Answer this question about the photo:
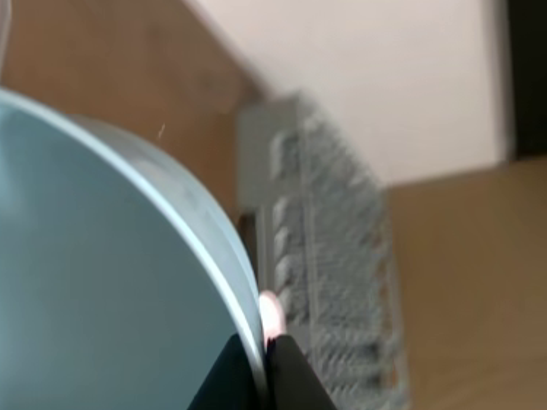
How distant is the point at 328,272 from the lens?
2.148 feet

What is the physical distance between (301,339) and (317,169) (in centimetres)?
23.8

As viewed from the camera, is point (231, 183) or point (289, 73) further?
point (289, 73)

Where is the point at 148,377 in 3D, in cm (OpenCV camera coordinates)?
(-3.6, 5.0, 13.6)

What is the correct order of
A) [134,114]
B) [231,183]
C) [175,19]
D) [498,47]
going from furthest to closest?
1. [498,47]
2. [231,183]
3. [175,19]
4. [134,114]

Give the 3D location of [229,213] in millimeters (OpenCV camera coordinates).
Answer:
(-59, 11, 629)

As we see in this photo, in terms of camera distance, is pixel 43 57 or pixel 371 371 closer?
pixel 43 57

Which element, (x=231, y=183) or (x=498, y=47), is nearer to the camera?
(x=231, y=183)

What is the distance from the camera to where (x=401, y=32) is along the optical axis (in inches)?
27.23

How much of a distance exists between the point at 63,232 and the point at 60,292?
0.78 inches

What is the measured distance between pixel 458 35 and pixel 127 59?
1.601 ft

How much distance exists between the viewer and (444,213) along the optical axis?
3.561 ft

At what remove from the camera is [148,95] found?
0.503 m

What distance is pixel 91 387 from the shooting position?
0.141m

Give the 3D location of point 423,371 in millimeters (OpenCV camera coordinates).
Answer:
(303, 336, 976)

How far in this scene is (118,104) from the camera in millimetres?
459

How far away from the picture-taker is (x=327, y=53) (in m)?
0.726

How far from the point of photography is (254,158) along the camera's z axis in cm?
66.2

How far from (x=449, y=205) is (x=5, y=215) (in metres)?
1.070

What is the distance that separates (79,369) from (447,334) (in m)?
0.965

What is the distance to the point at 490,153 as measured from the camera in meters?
1.053

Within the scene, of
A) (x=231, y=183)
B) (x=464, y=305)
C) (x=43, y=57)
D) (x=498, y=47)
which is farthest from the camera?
(x=464, y=305)

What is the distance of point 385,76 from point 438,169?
40.4cm
